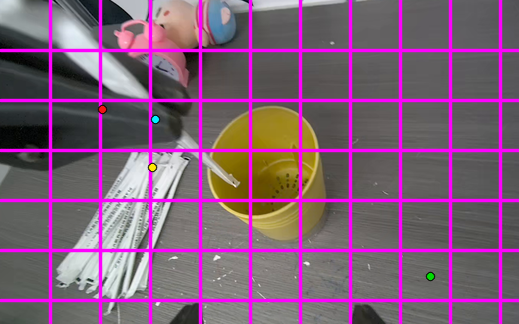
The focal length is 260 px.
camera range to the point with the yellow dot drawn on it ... 0.490 m
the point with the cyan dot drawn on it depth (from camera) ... 0.092 m
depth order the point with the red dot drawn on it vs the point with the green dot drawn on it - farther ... The point with the green dot drawn on it
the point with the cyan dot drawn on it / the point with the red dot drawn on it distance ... 0.016 m
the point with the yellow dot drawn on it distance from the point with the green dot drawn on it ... 0.464 m
